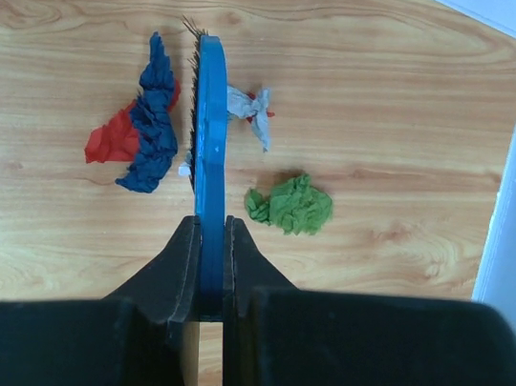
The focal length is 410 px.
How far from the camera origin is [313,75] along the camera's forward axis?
0.31 metres

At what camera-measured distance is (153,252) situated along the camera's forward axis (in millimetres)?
315

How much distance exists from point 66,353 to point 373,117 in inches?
13.14

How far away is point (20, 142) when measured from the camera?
261 mm

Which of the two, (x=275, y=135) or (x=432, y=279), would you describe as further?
(x=432, y=279)

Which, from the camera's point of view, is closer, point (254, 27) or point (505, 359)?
point (505, 359)

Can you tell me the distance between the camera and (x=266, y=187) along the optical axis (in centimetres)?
32.8

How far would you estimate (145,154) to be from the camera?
11.12 inches

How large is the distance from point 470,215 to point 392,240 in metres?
0.08

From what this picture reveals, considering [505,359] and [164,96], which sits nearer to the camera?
[505,359]

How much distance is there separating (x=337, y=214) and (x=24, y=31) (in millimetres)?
272

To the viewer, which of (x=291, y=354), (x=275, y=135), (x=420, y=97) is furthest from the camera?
(x=420, y=97)

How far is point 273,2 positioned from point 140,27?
9.5 centimetres

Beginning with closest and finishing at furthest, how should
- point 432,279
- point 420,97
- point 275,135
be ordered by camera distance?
point 275,135
point 420,97
point 432,279

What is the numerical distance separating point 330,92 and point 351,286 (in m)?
0.17

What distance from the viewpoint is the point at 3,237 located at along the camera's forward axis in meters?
0.28

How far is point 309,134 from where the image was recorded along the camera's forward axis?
12.82 inches

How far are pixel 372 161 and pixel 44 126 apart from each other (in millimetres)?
255

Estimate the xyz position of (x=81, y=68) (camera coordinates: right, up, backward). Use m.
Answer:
(-0.118, 0.084, -0.259)

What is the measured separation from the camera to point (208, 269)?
101 mm

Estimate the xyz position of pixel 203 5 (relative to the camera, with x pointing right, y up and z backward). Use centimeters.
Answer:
(-3.7, 12.8, -27.2)

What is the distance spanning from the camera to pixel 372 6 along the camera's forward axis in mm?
310

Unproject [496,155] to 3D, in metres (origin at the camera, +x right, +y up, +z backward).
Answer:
(0.210, 0.034, -0.387)
